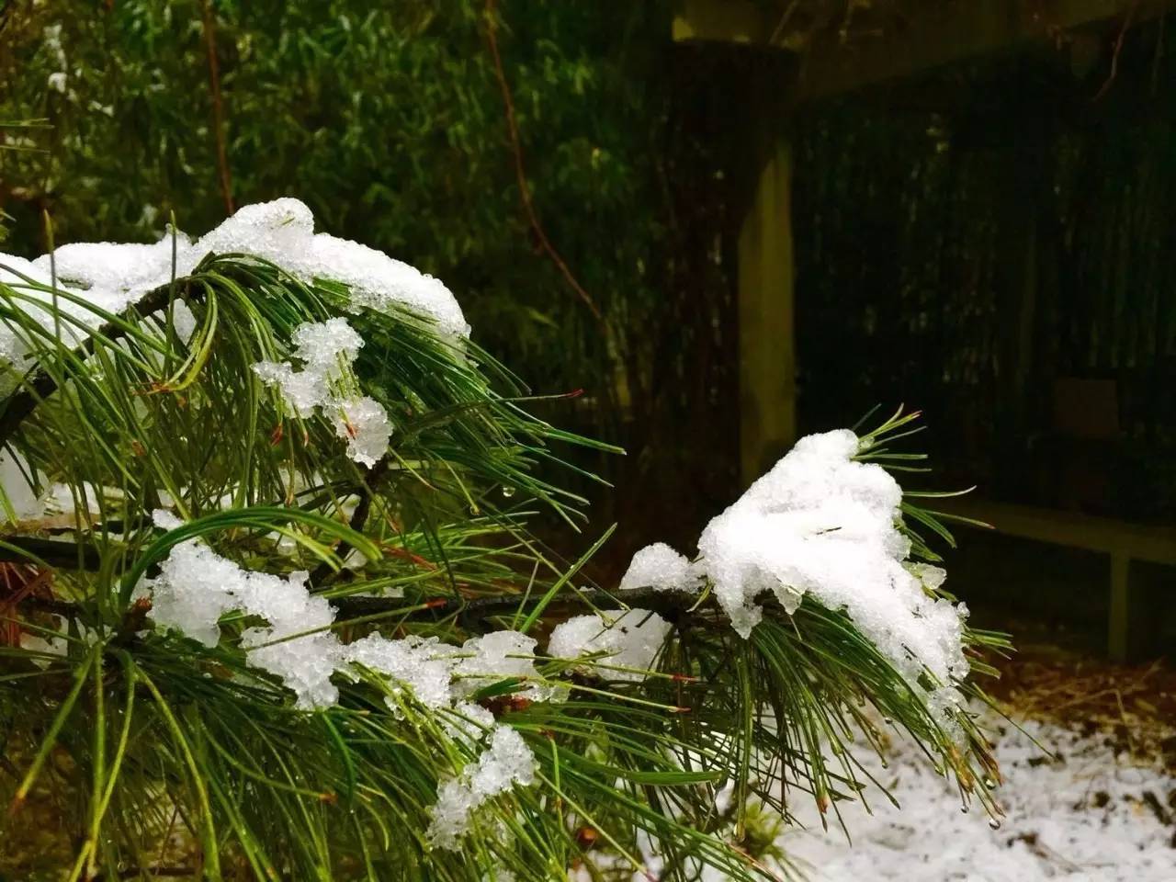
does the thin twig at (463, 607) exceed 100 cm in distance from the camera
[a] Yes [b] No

b

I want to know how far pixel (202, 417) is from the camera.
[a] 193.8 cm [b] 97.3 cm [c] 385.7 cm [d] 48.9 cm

d

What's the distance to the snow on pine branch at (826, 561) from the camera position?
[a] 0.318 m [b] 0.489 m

b

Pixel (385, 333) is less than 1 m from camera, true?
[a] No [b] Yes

b

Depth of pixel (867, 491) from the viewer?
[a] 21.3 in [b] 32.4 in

a

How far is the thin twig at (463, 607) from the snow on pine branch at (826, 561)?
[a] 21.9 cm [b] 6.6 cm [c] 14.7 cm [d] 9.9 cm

c

